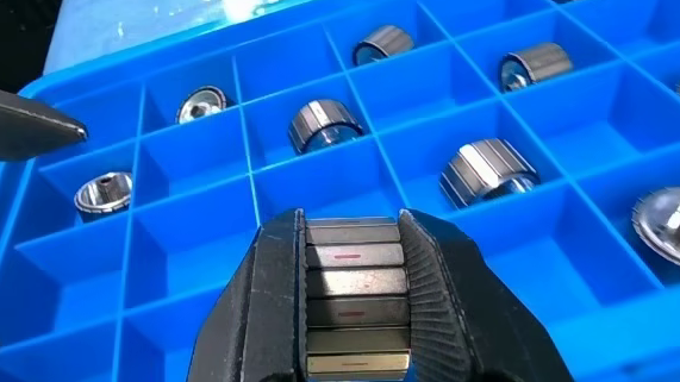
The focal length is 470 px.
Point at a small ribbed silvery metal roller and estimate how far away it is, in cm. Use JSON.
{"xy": [486, 169], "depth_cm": 17.8}
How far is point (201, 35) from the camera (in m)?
0.25
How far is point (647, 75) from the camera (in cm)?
18.8
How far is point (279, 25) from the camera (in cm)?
25.4
